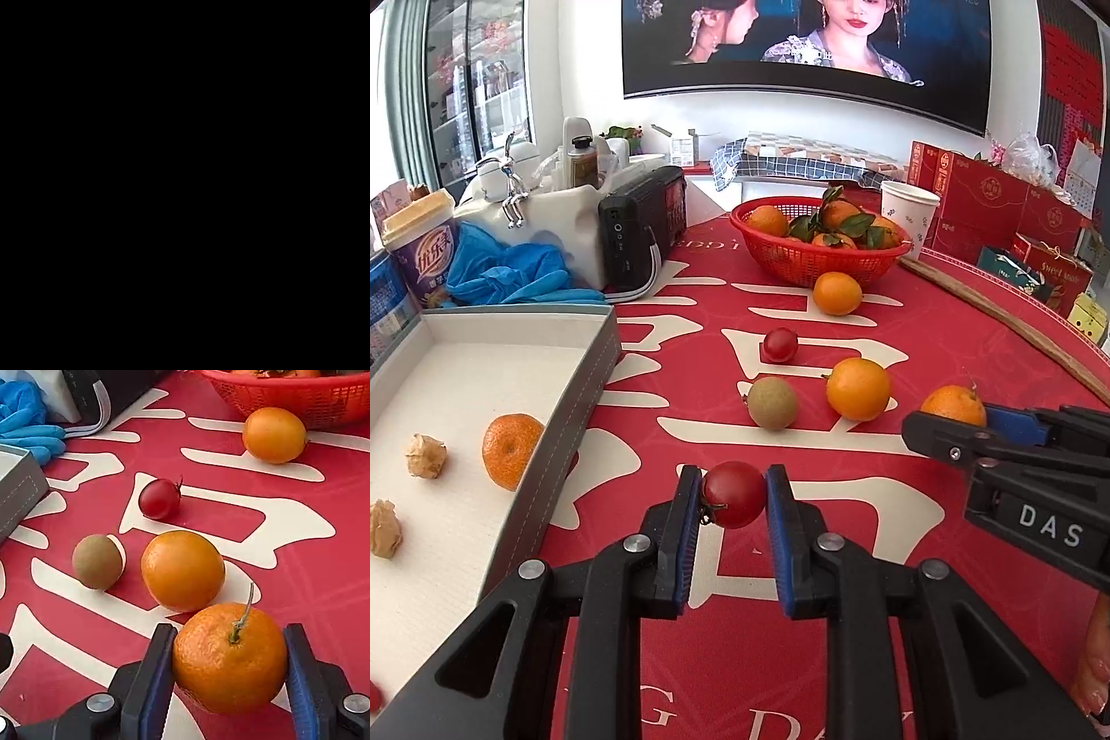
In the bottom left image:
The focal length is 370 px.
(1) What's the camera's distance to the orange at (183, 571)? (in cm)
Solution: Its depth is about 14.0 centimeters.
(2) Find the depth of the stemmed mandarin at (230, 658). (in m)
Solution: 0.095 meters.
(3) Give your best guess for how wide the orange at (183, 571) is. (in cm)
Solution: Somewhere near 3.5 centimeters.
